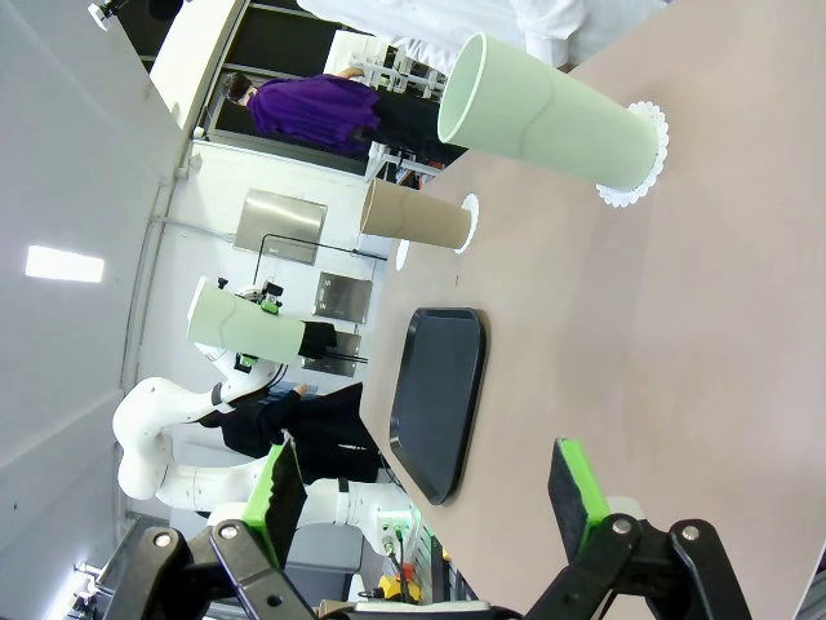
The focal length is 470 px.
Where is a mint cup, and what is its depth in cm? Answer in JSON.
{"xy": [511, 106], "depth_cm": 27.7}
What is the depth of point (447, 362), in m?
0.67
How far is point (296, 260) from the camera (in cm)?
437.6
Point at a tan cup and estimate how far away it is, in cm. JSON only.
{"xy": [396, 212], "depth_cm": 65.0}
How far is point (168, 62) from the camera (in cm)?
365.5
